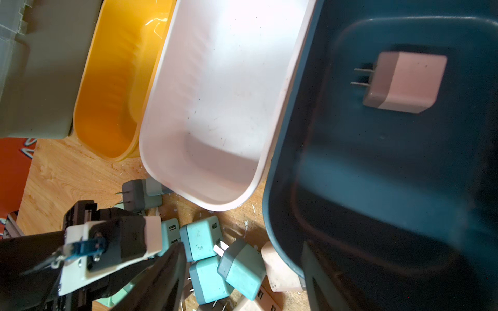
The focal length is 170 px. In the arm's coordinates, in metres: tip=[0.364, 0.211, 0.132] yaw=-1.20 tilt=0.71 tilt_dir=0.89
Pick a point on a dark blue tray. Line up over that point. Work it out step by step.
Dark blue tray: at (382, 182)
Going straight down, the gripper lands at: (269, 227)
Error right in the picture ≈ 0.095 m
Error up in the picture ≈ 0.034 m
Picture right, in the arm's axes = (cos(yaw), sin(yaw)) = (cos(-1.20), sin(-1.20)) = (0.362, -0.932)
Picture up, in the arm's axes = (-sin(yaw), cos(yaw)) = (0.932, 0.362)
Move = error right × picture right + error up × picture up = 0.095 × (0.362, -0.932) + 0.034 × (0.932, 0.362) = (0.066, -0.076) m
Goal = tip + move = (0.364, 0.211) + (0.066, -0.076) = (0.430, 0.135) m
Length of the move = √(0.066² + (-0.076)²) = 0.101 m
Lined up before moving (within 0.02 m)? 0.101 ≥ 0.02, so no
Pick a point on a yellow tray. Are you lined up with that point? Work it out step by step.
Yellow tray: at (133, 22)
Going straight down, the gripper lands at: (269, 227)
Error right in the picture ≈ -0.254 m
Error up in the picture ≈ 0.292 m
Picture right, in the arm's axes = (cos(yaw), sin(yaw)) = (cos(-1.20), sin(-1.20)) = (0.362, -0.932)
Picture up, in the arm's axes = (-sin(yaw), cos(yaw)) = (0.932, 0.362)
Move = error right × picture right + error up × picture up = -0.254 × (0.362, -0.932) + 0.292 × (0.932, 0.362) = (0.180, 0.342) m
Goal = tip + move = (0.364, 0.211) + (0.180, 0.342) = (0.544, 0.553) m
Length of the move = √(0.180² + 0.342²) = 0.386 m
Lined up (within 0.02 m)? 0.386 ≥ 0.02, so no
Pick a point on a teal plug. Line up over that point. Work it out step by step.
Teal plug: at (241, 267)
Going straight down, the gripper lands at: (269, 227)
Error right in the picture ≈ -0.037 m
Error up in the picture ≈ -0.046 m
Picture right, in the arm's axes = (cos(yaw), sin(yaw)) = (cos(-1.20), sin(-1.20)) = (0.362, -0.932)
Picture up, in the arm's axes = (-sin(yaw), cos(yaw)) = (0.932, 0.362)
Move = error right × picture right + error up × picture up = -0.037 × (0.362, -0.932) + (-0.046) × (0.932, 0.362) = (-0.056, 0.018) m
Goal = tip + move = (0.364, 0.211) + (-0.056, 0.018) = (0.308, 0.229) m
Length of the move = √((-0.056)² + 0.018²) = 0.059 m
Lined up before moving (within 0.02 m)? 0.059 ≥ 0.02, so no
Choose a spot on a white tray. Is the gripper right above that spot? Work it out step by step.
White tray: at (210, 128)
Going straight down, the gripper lands at: (269, 227)
Error right in the picture ≈ -0.102 m
Error up in the picture ≈ 0.101 m
Picture right, in the arm's axes = (cos(yaw), sin(yaw)) = (cos(-1.20), sin(-1.20)) = (0.362, -0.932)
Picture up, in the arm's axes = (-sin(yaw), cos(yaw)) = (0.932, 0.362)
Move = error right × picture right + error up × picture up = -0.102 × (0.362, -0.932) + 0.101 × (0.932, 0.362) = (0.057, 0.132) m
Goal = tip + move = (0.364, 0.211) + (0.057, 0.132) = (0.421, 0.343) m
Length of the move = √(0.057² + 0.132²) = 0.144 m
Lined up (within 0.02 m)? 0.144 ≥ 0.02, so no
